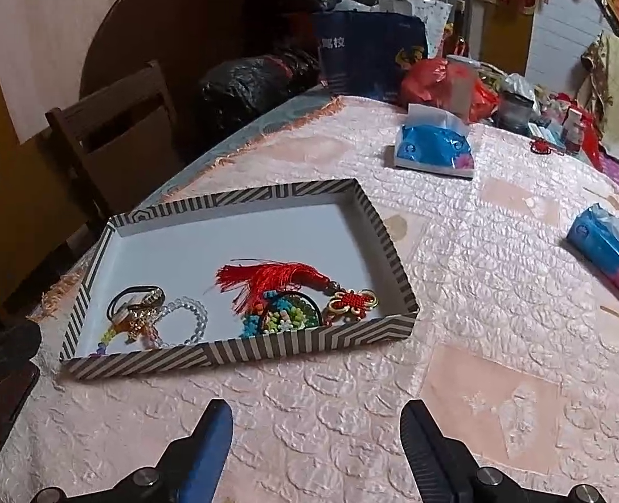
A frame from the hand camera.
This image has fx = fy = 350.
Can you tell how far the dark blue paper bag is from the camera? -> Roughly 823 millimeters.
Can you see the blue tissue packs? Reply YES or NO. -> YES.
